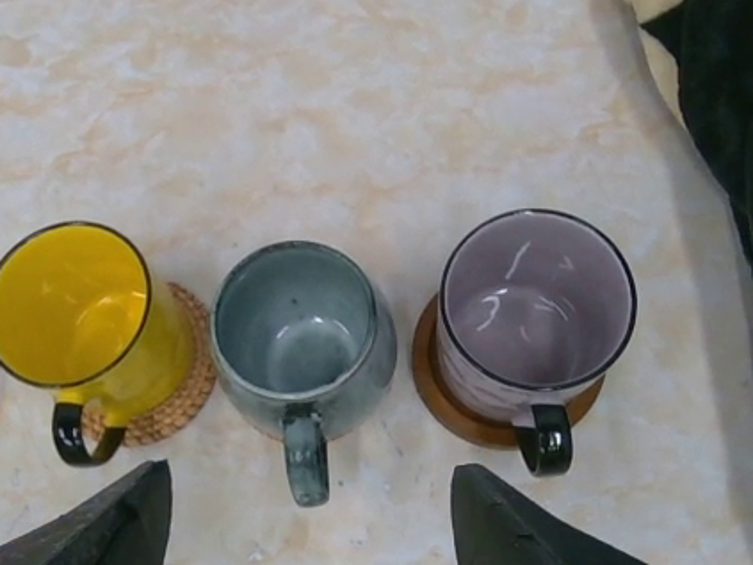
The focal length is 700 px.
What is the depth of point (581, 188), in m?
0.432
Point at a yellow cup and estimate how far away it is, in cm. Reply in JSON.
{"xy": [82, 325], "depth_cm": 42.0}
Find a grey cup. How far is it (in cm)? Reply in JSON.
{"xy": [303, 335], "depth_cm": 40.8}
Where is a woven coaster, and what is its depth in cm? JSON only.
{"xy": [148, 428], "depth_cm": 41.3}
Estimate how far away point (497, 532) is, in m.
0.114
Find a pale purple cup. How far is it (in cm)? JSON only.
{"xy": [536, 286], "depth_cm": 38.1}
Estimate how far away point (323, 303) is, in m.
0.399
